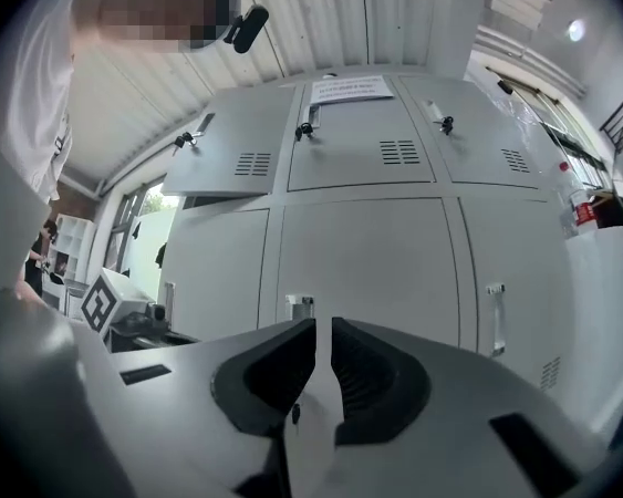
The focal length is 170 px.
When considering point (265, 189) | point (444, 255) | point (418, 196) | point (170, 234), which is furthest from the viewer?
point (170, 234)

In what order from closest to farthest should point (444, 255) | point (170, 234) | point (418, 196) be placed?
point (444, 255), point (418, 196), point (170, 234)

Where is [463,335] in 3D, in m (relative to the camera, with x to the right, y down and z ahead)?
(0.207, 0.126, 0.169)

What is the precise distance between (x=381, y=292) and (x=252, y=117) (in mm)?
488

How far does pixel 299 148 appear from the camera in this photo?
1.031 feet

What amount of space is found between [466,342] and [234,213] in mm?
443

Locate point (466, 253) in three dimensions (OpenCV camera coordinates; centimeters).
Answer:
(22.8, 1.1, 19.2)

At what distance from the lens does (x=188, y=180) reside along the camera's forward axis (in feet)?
0.97

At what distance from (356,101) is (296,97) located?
0.606 feet

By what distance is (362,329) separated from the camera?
0.09 m

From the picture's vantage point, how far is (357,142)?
0.28 meters

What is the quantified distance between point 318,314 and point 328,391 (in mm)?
112

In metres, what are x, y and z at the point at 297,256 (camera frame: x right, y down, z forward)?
(-0.022, 0.011, 0.257)

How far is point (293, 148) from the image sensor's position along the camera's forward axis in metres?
0.32

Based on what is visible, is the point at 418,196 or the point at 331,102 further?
the point at 331,102

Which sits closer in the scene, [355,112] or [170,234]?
[355,112]

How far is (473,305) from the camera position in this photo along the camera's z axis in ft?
0.57

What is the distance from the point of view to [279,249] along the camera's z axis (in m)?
0.27

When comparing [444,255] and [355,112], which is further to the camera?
[355,112]

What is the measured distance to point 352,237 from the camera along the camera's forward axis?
9.54 inches

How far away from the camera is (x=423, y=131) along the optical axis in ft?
0.84

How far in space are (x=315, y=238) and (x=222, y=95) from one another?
55.6 centimetres

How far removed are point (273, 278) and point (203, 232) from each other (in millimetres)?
196
